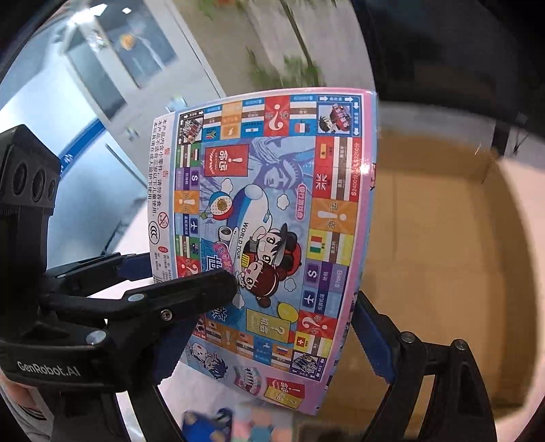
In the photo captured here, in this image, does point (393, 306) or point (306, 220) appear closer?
point (306, 220)

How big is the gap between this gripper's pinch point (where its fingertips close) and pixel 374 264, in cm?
18.4

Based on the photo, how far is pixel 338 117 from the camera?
6.7cm

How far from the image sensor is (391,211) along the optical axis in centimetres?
28.6

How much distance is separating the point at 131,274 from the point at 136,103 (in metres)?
1.090

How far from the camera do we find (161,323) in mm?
65

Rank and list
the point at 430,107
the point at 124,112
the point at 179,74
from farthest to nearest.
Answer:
the point at 124,112 > the point at 179,74 > the point at 430,107

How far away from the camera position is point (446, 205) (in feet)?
0.815

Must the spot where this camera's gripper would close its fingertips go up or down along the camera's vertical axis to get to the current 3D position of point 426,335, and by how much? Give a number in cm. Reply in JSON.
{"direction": "down", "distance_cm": 8.0}

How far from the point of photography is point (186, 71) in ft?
1.756

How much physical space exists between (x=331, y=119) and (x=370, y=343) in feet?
0.301

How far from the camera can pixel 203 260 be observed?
102mm

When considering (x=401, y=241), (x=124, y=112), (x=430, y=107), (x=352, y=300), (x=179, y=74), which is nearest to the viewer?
(x=352, y=300)

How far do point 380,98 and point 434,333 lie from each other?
660 millimetres

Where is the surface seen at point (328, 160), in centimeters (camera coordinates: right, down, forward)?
(2.1, -2.8, 7.2)

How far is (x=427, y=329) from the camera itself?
7.04 inches

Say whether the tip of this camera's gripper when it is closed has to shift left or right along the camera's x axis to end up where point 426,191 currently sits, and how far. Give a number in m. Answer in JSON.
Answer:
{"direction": "right", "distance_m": 0.259}

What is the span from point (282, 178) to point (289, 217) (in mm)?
15

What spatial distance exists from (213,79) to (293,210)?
0.727 metres

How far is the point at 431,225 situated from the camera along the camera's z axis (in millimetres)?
244

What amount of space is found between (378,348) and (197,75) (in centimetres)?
82.6

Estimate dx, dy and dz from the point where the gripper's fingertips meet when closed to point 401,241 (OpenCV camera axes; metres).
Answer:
(0.181, -0.029, 0.125)

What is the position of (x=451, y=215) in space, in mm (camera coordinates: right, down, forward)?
(279, -33, 237)

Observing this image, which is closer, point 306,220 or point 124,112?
point 306,220

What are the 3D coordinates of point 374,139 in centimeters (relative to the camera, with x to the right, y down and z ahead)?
(3.7, -3.5, 6.4)

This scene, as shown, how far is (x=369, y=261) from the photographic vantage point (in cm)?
25.9
